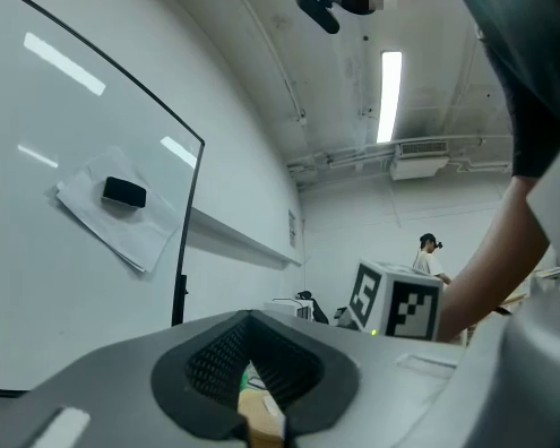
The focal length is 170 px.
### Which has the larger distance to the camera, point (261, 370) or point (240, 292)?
Point (240, 292).

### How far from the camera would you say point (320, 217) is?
3.46 metres.

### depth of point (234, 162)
1.28 metres.

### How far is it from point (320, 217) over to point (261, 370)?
3.49 metres.

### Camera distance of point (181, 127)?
0.56 metres.

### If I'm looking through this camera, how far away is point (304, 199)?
3.70 metres.

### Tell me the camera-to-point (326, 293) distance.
2.96 metres.

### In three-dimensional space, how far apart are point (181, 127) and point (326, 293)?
3.16 metres.

